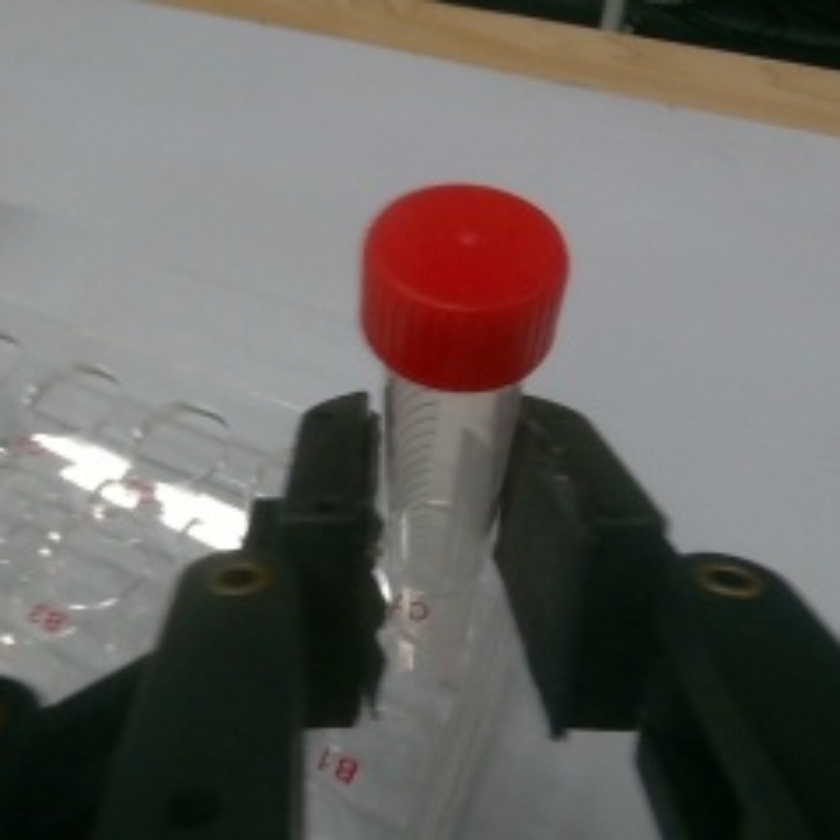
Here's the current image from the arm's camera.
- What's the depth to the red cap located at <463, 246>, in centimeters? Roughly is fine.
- roughly 6 cm
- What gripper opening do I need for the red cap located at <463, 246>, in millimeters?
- roughly 16 mm
